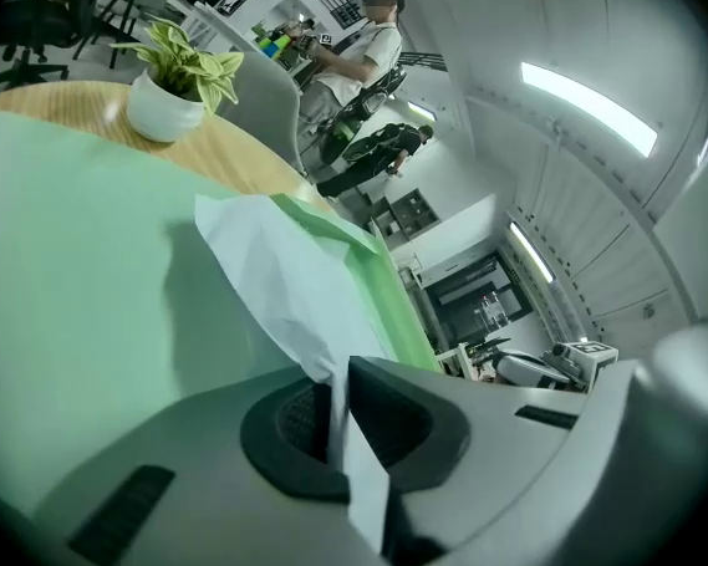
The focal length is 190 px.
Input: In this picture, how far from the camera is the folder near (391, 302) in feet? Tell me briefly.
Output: About 1.0 feet from the camera.
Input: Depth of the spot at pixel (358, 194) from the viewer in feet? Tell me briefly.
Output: It's about 11.7 feet away.
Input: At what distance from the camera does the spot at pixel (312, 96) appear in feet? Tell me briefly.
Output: Around 2.4 feet.
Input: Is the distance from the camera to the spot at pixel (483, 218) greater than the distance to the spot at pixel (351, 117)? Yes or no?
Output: yes
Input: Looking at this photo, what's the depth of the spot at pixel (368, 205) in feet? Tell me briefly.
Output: Its depth is about 11.7 feet.
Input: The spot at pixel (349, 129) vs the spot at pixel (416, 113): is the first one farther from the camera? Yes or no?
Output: no
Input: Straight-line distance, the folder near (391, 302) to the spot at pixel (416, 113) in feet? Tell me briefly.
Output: That's roughly 18.3 feet.
